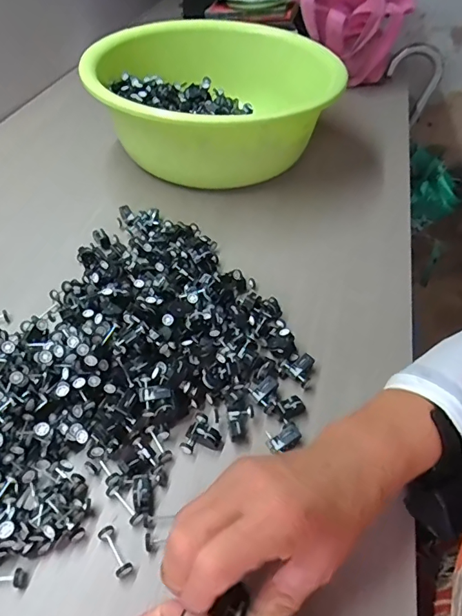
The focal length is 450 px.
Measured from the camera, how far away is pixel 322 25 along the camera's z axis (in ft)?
2.613

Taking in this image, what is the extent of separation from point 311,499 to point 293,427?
0.397 ft

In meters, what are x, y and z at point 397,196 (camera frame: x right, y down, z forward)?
(0.228, -0.152, 0.618)

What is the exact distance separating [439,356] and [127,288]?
0.269 metres

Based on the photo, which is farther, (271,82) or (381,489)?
(271,82)

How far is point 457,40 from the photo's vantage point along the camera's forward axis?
2163 millimetres

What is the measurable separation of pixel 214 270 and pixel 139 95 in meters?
0.244

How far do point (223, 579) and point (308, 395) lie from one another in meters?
0.198

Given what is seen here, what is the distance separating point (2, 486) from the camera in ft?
1.002

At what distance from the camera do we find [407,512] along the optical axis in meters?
0.313

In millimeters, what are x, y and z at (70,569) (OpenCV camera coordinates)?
(-103, 167, 288)

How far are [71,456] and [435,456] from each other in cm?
25.3

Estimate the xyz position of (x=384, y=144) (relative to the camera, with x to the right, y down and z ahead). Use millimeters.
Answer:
(235, -249, 690)

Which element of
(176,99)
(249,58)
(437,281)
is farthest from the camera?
(437,281)

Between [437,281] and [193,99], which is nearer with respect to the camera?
[193,99]

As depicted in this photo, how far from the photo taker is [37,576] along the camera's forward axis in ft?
0.933

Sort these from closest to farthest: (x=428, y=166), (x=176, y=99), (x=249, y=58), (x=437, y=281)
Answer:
(x=176, y=99)
(x=249, y=58)
(x=428, y=166)
(x=437, y=281)

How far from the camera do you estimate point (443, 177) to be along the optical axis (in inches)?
39.44

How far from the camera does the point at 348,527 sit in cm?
23.6

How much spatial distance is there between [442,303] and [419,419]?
4.732 ft

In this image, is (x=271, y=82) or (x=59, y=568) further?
(x=271, y=82)

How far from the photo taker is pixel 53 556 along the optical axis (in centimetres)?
29.2

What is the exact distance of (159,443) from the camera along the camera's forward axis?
0.342 meters
